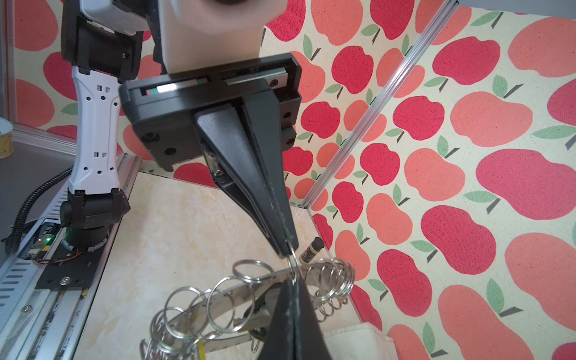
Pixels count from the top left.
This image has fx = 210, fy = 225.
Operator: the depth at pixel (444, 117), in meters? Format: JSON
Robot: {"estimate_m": 0.666}
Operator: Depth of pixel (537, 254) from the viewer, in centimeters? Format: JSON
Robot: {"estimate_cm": 45.9}
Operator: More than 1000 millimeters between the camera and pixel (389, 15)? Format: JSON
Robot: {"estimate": false}
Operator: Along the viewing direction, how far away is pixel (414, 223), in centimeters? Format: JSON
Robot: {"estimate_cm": 67.1}
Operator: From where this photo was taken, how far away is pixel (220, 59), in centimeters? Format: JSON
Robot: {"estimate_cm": 12.0}
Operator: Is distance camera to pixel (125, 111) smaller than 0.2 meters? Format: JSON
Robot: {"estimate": true}
